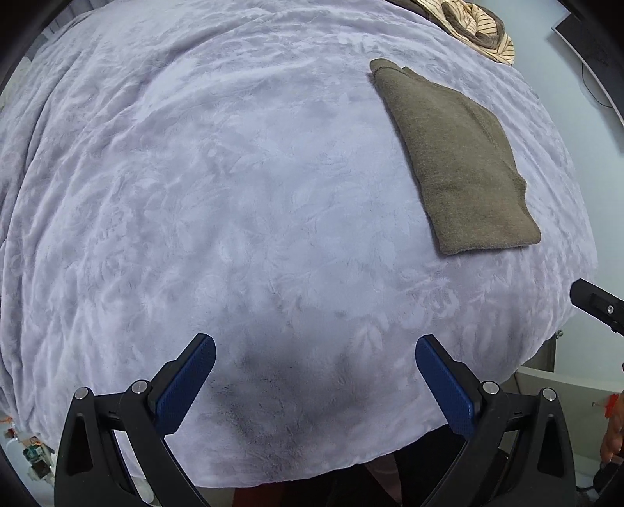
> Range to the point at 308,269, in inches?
9.0 in
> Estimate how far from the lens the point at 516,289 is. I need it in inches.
9.7 in
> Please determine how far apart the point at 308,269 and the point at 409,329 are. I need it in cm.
11.9 cm
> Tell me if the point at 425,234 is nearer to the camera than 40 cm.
yes
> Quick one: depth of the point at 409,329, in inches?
8.8 in
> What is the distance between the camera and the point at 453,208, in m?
0.228 m
